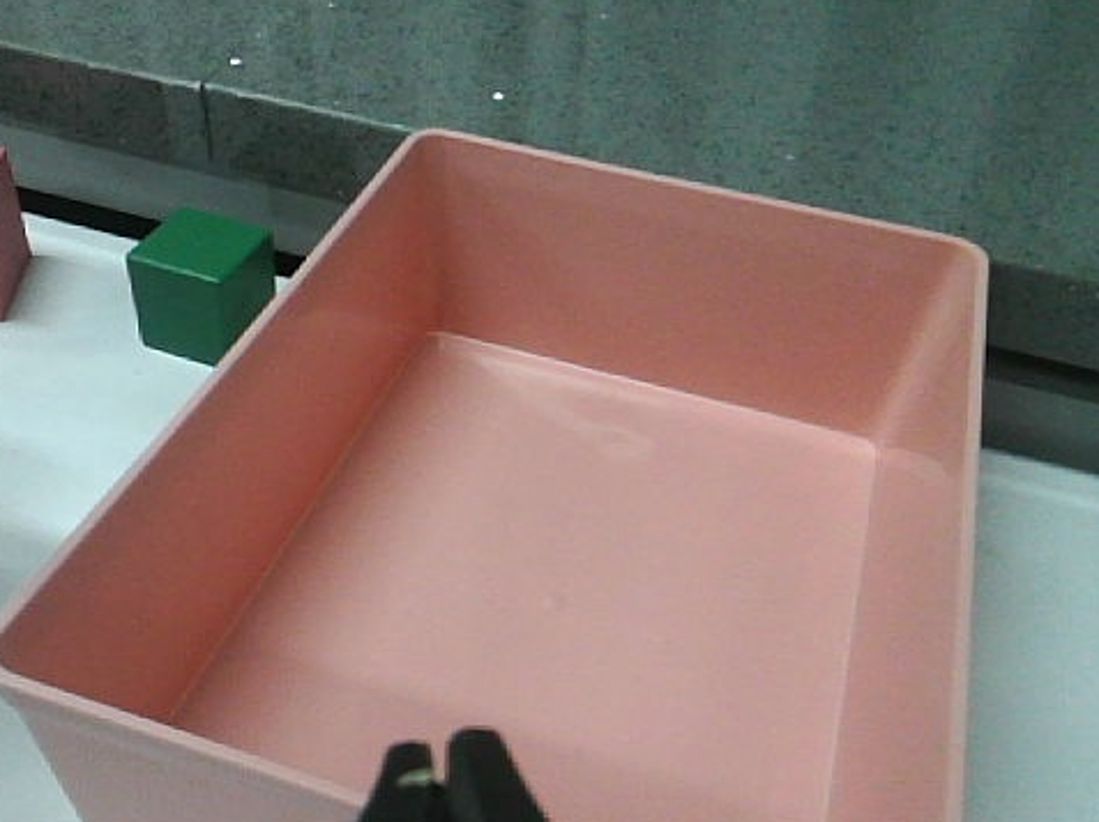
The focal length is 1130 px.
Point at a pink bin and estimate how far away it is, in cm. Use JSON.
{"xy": [586, 461], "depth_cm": 49.5}
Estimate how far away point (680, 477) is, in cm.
49.2
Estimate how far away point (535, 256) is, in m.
0.510
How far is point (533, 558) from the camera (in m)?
0.453
